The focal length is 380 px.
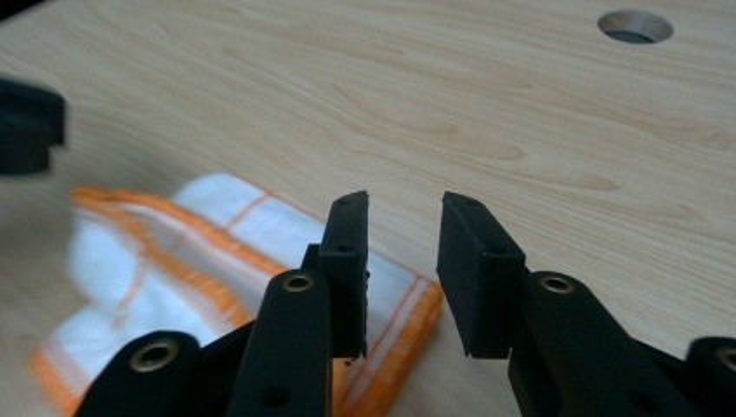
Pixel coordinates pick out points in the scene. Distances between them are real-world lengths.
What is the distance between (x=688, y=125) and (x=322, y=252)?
0.247 meters

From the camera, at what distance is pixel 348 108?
25.6cm

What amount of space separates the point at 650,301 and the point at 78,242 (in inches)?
11.20

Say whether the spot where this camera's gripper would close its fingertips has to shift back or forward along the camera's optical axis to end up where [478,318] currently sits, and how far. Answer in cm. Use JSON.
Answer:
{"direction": "back", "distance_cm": 3.5}

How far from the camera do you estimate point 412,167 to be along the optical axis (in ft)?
0.716

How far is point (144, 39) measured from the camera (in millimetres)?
346

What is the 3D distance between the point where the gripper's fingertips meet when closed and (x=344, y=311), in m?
0.039

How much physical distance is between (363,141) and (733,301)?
0.192 meters

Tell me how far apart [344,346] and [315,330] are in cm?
2.3

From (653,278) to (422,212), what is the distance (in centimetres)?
10.7

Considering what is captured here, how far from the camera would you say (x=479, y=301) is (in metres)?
0.076

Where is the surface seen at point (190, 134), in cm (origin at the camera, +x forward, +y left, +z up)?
(25.6, 12.0, 5.1)

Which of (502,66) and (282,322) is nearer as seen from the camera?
(282,322)

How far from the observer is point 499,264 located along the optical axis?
74 mm

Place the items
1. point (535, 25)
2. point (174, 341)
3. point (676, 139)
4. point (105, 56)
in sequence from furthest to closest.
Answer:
point (105, 56) > point (535, 25) > point (676, 139) > point (174, 341)

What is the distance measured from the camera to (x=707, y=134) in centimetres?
21.1

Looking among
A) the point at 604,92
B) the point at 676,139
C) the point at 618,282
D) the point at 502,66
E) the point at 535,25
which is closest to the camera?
the point at 618,282

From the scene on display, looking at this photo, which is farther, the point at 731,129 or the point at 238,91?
the point at 238,91

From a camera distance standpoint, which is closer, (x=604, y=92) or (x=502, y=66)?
(x=604, y=92)

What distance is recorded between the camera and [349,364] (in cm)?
14.1

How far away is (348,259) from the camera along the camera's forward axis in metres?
0.076

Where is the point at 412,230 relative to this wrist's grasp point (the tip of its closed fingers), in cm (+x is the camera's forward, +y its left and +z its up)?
(8.1, -1.4, -0.2)

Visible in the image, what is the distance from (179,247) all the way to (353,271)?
0.436 ft

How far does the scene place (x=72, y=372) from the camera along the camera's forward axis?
0.519 feet

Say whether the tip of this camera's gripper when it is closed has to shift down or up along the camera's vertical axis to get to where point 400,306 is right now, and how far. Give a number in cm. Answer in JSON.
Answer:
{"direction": "down", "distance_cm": 3.1}

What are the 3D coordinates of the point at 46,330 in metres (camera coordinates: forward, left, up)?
(0.181, 0.155, -0.059)

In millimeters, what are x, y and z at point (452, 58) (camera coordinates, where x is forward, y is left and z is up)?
(278, -64, 112)
